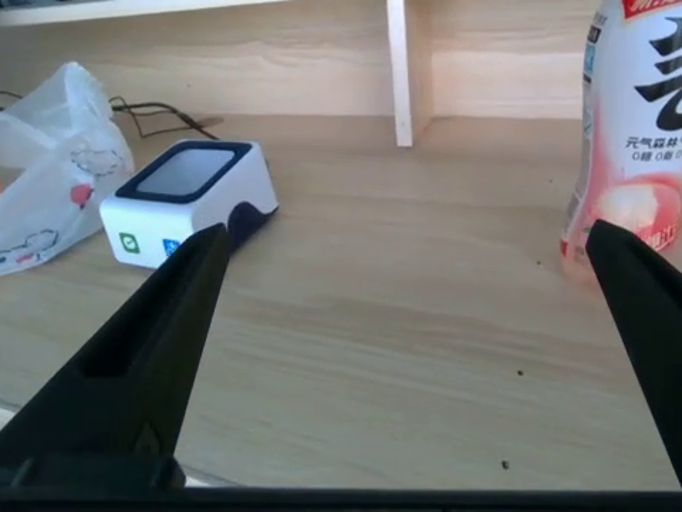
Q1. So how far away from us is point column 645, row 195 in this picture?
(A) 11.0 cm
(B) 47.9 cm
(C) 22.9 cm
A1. C

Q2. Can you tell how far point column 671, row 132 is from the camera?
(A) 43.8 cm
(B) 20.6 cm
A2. B

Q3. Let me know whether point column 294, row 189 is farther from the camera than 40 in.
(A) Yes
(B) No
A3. B

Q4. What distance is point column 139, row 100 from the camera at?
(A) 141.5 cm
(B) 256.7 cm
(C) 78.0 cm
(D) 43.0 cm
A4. C

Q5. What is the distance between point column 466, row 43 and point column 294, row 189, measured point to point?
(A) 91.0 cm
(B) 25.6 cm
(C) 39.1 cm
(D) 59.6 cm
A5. B

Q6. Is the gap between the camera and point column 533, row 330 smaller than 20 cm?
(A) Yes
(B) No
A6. B

